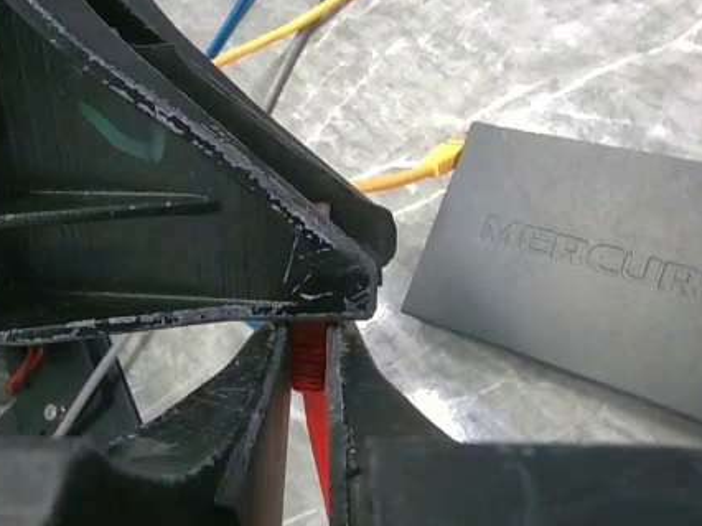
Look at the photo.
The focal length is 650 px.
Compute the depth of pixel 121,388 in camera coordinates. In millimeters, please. Approx. 407 mm
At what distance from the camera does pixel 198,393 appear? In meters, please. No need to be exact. Approx. 0.10 m
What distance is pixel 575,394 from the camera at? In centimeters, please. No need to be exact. Approx. 29 cm
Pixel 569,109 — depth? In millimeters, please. Approx. 322 mm
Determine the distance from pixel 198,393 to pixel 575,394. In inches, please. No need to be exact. Approx. 9 in
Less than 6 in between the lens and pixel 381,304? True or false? False
